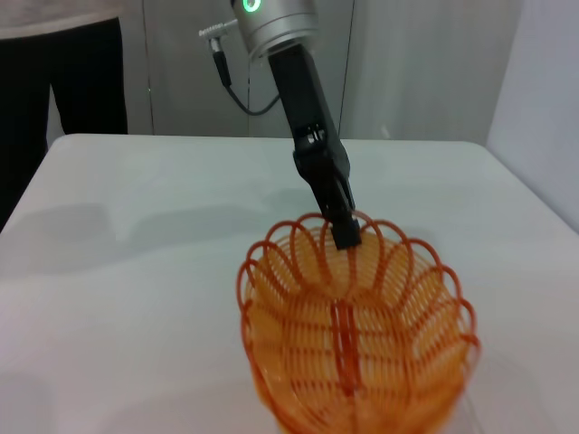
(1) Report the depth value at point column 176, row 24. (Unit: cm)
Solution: 155.4
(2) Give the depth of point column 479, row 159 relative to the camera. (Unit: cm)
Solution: 80.1
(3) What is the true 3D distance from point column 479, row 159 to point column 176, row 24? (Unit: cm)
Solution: 106.8
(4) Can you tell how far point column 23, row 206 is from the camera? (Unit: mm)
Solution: 567
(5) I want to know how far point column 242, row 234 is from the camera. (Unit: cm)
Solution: 56.3
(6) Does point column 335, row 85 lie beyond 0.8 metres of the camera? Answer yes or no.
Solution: Yes.
